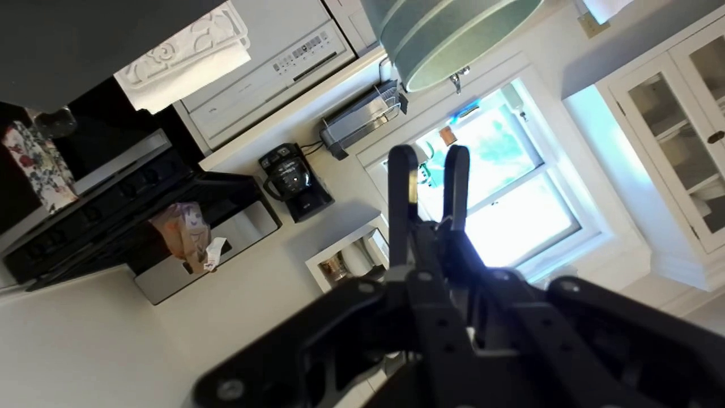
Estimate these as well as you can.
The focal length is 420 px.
What depth would a depth sensor at the camera report for the spot at pixel x=633, y=211?
Approx. 1.96 metres
Checking: how far is the spot at pixel x=264, y=344 from my camera right now?
Approx. 0.10 metres
Give an estimate of the distance between the spot at pixel x=341, y=79 and the spot at pixel x=661, y=84.
Approx. 1.30 metres
